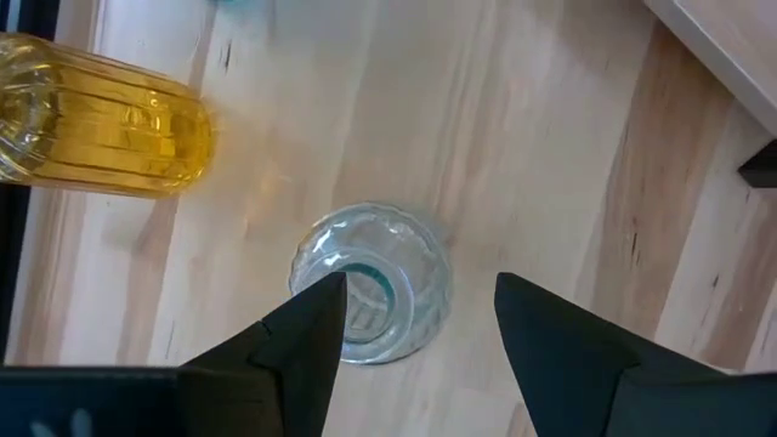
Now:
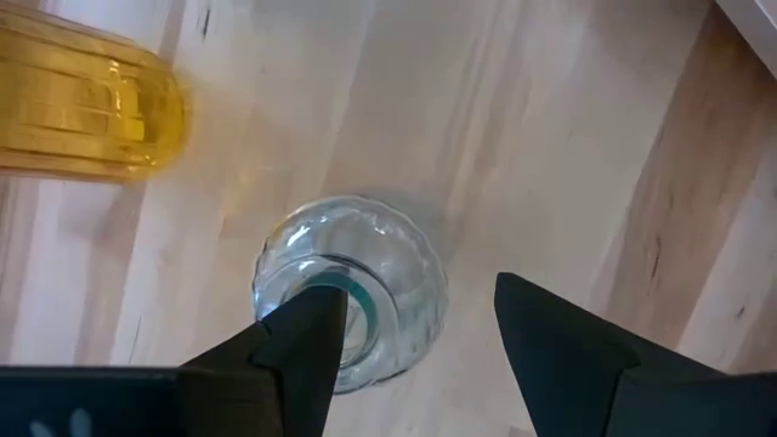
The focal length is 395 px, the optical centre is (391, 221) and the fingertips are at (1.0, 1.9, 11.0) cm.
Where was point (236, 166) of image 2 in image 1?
[257, 177]
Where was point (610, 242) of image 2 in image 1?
[591, 227]
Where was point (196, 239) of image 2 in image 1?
[224, 245]
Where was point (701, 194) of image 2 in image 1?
[669, 175]
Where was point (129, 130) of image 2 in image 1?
[163, 147]
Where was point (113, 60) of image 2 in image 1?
[152, 90]
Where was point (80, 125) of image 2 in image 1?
[129, 144]
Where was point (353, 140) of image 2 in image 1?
[359, 150]
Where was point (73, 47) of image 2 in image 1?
[121, 81]
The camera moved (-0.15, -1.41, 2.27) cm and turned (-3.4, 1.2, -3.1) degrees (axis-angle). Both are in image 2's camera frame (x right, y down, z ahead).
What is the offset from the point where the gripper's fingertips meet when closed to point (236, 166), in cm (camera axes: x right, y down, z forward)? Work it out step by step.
Same point in image 1: (257, 177)
Lens distortion: small
Without the rotation = (257, 177) rotated by (3.4, -1.2, 3.1) degrees = (250, 145)
Disparity in y = 145 − 166 = -21 px
Pixels from centre = 145 − 221 = -76 px
Depth = (focal length × move down − pixels from centre × move ahead) ÷ disparity = (395 × (-1.41) − (-76) × 2.27) ÷ (-21) = (-556.95 − (-172.52)) ÷ (-21) = -384.43 ÷ (-21) = 18.3 cm
Right of the camera = (x − centre x) × depth ÷ focal length = (236 − 391) × 18.3 ÷ 395 = -7.2 cm
Down from the camera = (y − centre y) × depth ÷ focal length = (166 − 221) × 18.3 ÷ 395 = -2.5 cm
From the fingertips = (right, down, depth) − fingertips = (-7.2, -2.5, 18.3) − (1.0, 1.9, 11.0) = (-8.2, -4.4, 7.3) cm
Between the fingers? no
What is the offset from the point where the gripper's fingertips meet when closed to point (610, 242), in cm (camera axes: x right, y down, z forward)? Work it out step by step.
Same point in image 1: (591, 227)
Lens distortion: small
Without the rotation = (591, 227) rotated by (3.4, -1.2, 3.1) degrees = (581, 214)
Disparity in x = 581 − 610 = -29 px
Pixels from centre = 581 − 391 = 190 px
Depth = (focal length × move right − pixels from centre × move ahead) ÷ disparity = (395 × (-0.15) − 190 × 2.27) ÷ (-29) = (-59.25 − 431.3) ÷ (-29) = -490.55 ÷ (-29) = 16.9 cm
Right of the camera = (x − centre x) × depth ÷ focal length = (610 − 391) × 16.9 ÷ 395 = 9.4 cm
Down from the camera = (y − centre y) × depth ÷ focal length = (242 − 221) × 16.9 ÷ 395 = 0.9 cm
From the fingertips = (right, down, depth) − fingertips = (9.4, 0.9, 16.9) − (1.0, 1.9, 11.0) = (8.4, -1.0, 5.9) cm
Between the fingers? no
